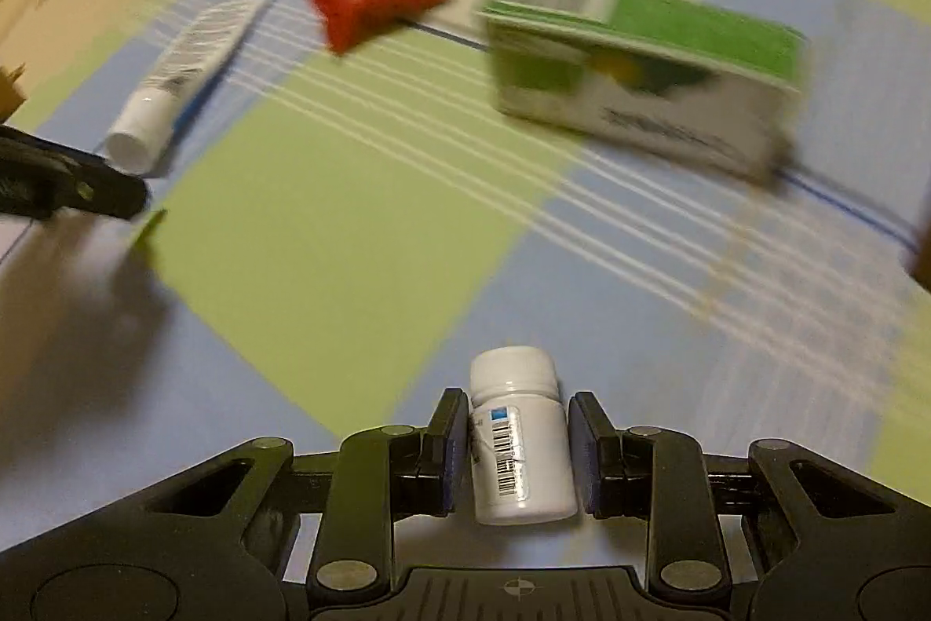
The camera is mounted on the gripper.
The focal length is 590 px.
How wide should I open the fingers to get around the small white plastic pill bottle? -> Best guess: 0.8 inches.
How much distance separates the camera from the checked-cloth tabletop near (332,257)? -> That's 8.0 inches.
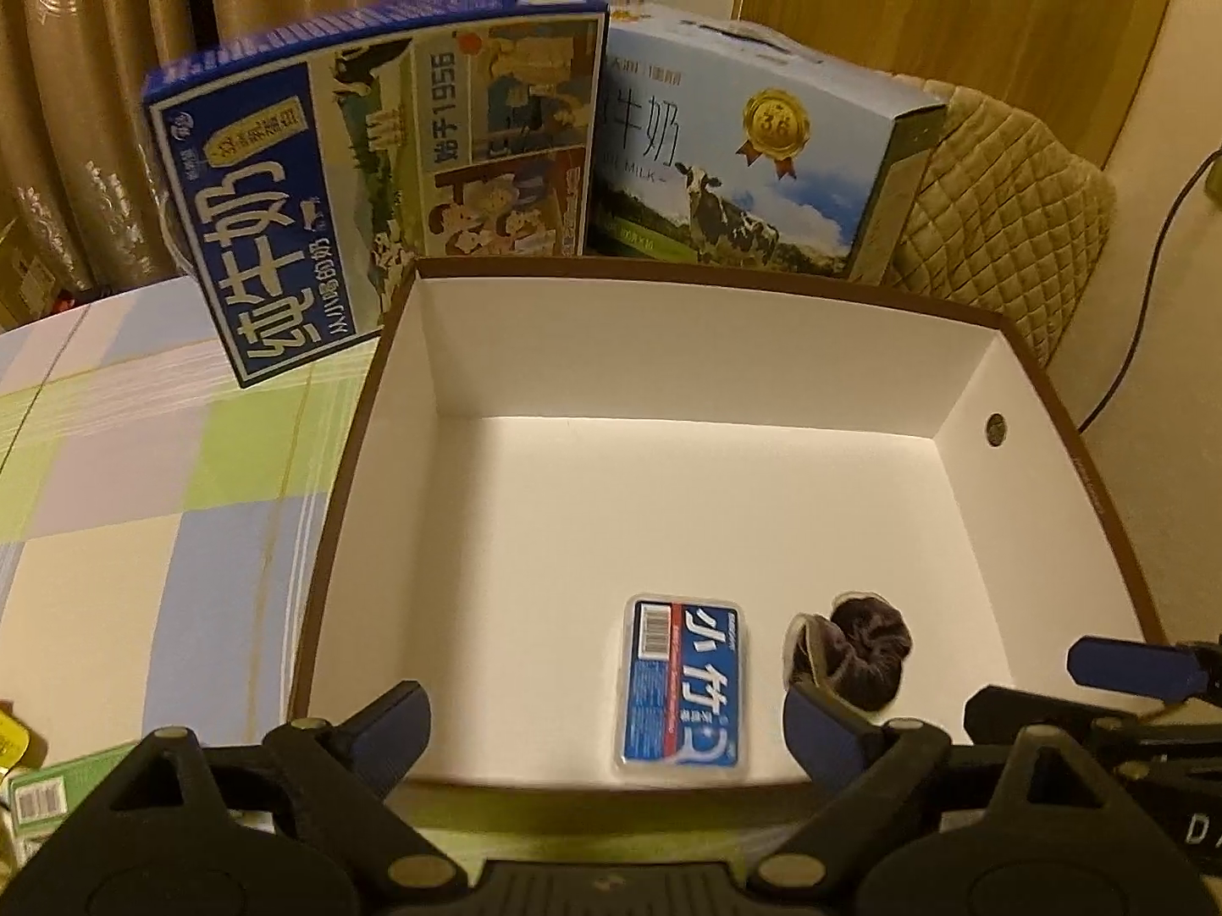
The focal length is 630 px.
How wide should I open the fingers to get around the blue packet? -> Best guess: 2.0 inches.
How much distance separates the camera from the checked tabletop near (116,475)? -> That's 13.3 inches.
